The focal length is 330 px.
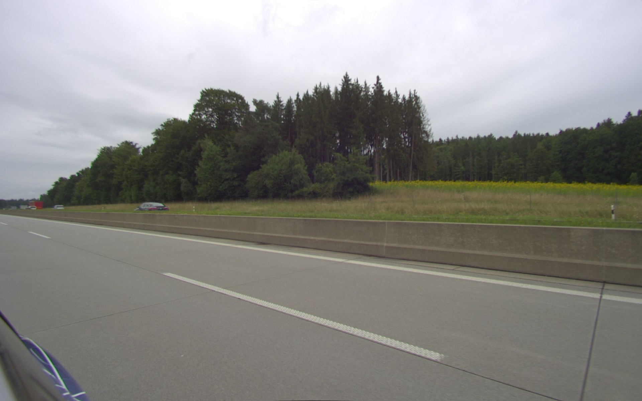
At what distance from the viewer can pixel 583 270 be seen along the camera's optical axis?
248 inches

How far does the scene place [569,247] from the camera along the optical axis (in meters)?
6.49

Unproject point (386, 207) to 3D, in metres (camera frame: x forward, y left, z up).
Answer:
(35.23, -7.38, -0.85)

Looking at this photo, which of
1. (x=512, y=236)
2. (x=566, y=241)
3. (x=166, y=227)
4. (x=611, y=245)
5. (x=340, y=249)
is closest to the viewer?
(x=611, y=245)

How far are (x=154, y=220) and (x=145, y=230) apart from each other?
1287 millimetres

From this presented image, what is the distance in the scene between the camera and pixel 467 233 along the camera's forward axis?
7762 millimetres

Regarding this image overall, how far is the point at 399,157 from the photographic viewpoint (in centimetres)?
7364

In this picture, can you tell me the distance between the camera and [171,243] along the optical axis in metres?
12.9

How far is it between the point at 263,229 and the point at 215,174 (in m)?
66.2

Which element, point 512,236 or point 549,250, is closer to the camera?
point 549,250

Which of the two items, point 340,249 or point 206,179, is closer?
point 340,249

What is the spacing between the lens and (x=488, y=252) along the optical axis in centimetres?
744

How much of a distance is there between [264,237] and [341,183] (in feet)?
126

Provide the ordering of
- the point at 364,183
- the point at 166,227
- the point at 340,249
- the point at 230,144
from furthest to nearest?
1. the point at 230,144
2. the point at 364,183
3. the point at 166,227
4. the point at 340,249

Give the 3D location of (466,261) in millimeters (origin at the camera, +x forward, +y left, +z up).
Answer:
(7708, -3488, -1391)

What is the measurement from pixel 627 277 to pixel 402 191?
1734 inches

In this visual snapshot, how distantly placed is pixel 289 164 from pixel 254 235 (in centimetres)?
4603

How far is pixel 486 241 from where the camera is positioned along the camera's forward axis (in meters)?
7.51

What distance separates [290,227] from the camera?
38.7 ft

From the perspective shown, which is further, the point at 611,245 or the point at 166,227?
the point at 166,227

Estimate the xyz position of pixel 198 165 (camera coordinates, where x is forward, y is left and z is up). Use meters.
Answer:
(74.38, 26.23, 7.41)

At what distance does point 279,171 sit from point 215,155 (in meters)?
22.1

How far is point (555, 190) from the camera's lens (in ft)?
129
